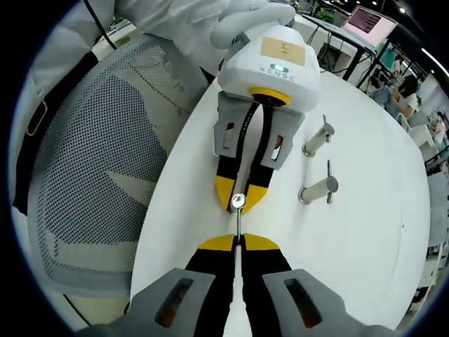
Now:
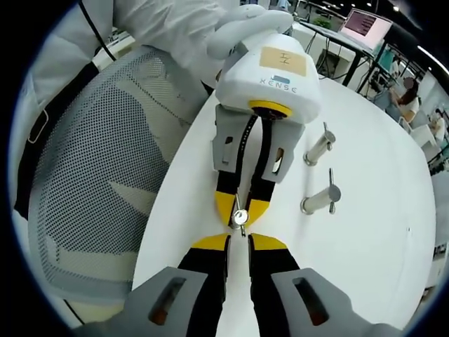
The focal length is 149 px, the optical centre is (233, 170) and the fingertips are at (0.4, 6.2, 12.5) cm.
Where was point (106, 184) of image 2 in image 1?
[104, 175]
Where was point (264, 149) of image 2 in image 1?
[264, 136]
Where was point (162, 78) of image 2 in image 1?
[162, 66]
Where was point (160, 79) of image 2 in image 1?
[160, 68]
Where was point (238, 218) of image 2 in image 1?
[236, 202]
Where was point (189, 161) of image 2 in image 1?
[189, 148]
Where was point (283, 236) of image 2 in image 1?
[279, 227]
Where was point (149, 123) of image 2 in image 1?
[148, 112]
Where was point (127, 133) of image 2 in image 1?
[125, 121]
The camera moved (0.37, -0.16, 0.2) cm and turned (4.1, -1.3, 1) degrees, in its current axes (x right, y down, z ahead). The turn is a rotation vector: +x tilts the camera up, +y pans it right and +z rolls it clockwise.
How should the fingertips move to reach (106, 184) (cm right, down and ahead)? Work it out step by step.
Match in image 1: (104, 175)
Lens distortion: too large to triangulate
Depth by eye ≈ 15.7 cm
Right of the camera ≈ -18.3 cm
Down from the camera ≈ 2.1 cm
Offset = (right, down, depth) - fingertips = (-18.3, 2.1, 15.7) - (0.4, 6.2, 12.5) = (-18.7, -4.1, 3.2) cm
Is that point where the fingertips would close? no
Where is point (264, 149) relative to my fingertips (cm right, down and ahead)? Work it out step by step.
Match in image 1: (264, 136)
Lens distortion: small
With the camera's turn undone = (264, 136) rotated by (-4.1, 1.3, -1) degrees = (267, 146)
Parallax in x = 267 - 264 = 3 px, too small to triangulate
Depth by eye ≈ 14.2 cm
Right of the camera ≈ 3.1 cm
Down from the camera ≈ -2.1 cm
Offset = (right, down, depth) - fingertips = (3.1, -2.1, 14.2) - (0.4, 6.2, 12.5) = (2.7, -8.3, 1.7) cm
Is that point where the fingertips would close? no
